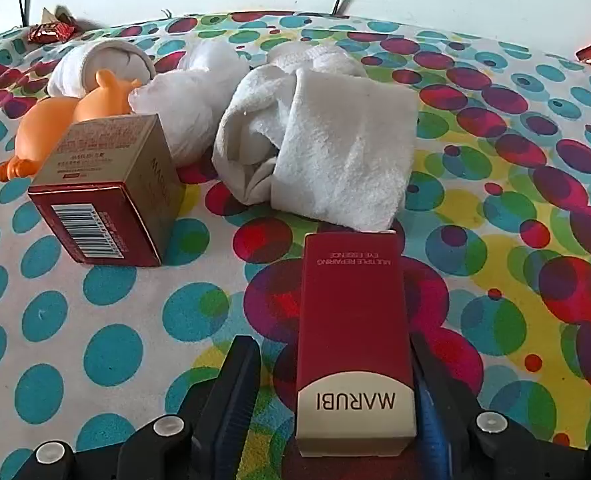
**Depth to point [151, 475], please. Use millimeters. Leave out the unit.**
62

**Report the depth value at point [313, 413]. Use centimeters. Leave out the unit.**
9.1

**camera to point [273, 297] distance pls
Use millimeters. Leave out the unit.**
145

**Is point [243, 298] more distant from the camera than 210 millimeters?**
No.

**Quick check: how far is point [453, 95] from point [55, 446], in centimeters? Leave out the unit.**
24.5

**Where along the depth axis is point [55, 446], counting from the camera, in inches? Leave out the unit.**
2.6

